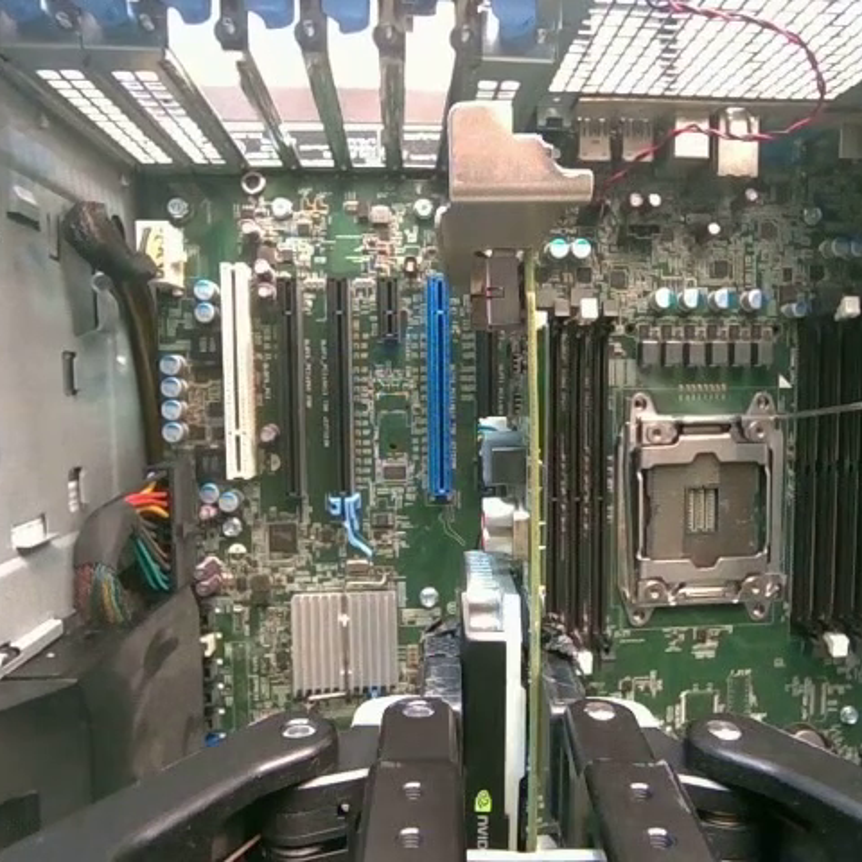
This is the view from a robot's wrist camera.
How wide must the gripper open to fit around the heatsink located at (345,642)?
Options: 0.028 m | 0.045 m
0.045 m

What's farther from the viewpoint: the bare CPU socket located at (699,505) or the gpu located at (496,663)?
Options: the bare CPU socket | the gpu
the bare CPU socket

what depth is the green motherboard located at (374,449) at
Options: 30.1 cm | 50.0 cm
30.1 cm

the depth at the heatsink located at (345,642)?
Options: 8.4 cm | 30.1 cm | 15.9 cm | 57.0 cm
30.1 cm

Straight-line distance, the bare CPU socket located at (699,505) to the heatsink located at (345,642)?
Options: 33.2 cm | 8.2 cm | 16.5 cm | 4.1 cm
16.5 cm

